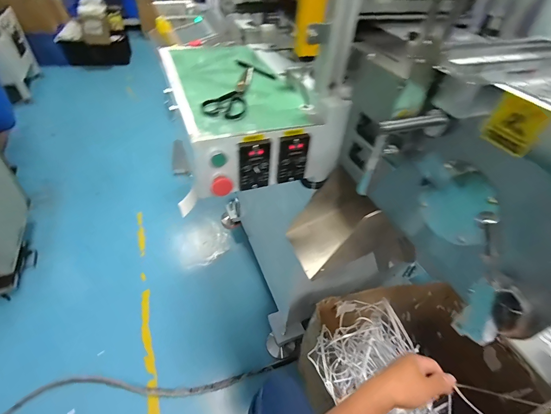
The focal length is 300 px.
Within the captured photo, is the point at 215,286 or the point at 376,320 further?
the point at 215,286

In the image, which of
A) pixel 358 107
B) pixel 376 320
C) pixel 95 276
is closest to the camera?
pixel 358 107

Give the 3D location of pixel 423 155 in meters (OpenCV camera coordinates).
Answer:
(0.211, -0.073, 0.423)

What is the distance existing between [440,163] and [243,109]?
0.357m

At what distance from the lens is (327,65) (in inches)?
20.93

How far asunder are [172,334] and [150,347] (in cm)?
9.5

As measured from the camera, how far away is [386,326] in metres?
0.702

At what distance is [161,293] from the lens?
4.873ft

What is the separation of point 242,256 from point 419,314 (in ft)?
2.945

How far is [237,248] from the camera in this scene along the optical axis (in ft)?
5.291

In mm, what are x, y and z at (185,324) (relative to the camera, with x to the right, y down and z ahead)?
(-403, 522, 1324)

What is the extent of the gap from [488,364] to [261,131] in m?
0.959

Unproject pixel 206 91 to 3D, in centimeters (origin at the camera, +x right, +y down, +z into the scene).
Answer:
(-15.0, -25.1, 64.7)

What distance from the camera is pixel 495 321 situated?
0.366 meters

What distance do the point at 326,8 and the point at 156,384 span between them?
1.272 metres

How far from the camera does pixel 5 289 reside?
132.1 cm

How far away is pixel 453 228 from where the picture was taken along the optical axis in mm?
401

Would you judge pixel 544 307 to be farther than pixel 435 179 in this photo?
No

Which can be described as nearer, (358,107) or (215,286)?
(358,107)

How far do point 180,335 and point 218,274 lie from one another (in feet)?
1.186

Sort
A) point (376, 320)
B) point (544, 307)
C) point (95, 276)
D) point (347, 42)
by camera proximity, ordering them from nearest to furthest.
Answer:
point (544, 307) → point (347, 42) → point (376, 320) → point (95, 276)

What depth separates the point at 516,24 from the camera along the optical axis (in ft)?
2.349

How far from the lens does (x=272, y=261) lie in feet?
4.568
